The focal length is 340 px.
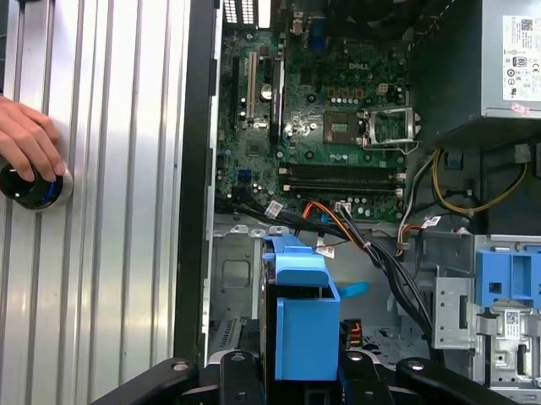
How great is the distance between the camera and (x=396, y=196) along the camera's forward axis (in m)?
0.43

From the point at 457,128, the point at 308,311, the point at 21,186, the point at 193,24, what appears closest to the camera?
the point at 308,311

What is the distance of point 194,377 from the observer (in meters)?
0.10

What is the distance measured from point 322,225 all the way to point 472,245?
145 millimetres

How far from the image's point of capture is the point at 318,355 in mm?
109

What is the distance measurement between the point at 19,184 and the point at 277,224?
308 millimetres

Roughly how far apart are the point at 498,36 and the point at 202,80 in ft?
0.87

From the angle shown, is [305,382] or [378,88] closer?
[305,382]

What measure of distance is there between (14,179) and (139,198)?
0.14m

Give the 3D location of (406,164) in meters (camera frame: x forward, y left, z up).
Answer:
(0.441, -0.181, 0.055)

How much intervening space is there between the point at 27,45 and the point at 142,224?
293mm

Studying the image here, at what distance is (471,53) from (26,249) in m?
0.56

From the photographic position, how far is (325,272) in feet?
0.38

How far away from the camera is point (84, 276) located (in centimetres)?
43.9

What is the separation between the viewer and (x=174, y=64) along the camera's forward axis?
0.45m

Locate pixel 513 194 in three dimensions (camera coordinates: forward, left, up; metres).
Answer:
(0.381, -0.282, 0.014)

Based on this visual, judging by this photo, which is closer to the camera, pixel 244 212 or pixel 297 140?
pixel 244 212

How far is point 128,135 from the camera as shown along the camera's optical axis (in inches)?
17.67

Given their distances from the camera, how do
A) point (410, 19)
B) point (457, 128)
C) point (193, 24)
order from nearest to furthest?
point (193, 24)
point (457, 128)
point (410, 19)

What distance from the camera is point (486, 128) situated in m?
0.33

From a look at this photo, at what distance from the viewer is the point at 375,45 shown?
44.0 cm

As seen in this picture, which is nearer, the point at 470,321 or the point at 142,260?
the point at 470,321

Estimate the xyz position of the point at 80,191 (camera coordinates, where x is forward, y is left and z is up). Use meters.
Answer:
(0.444, 0.251, 0.020)
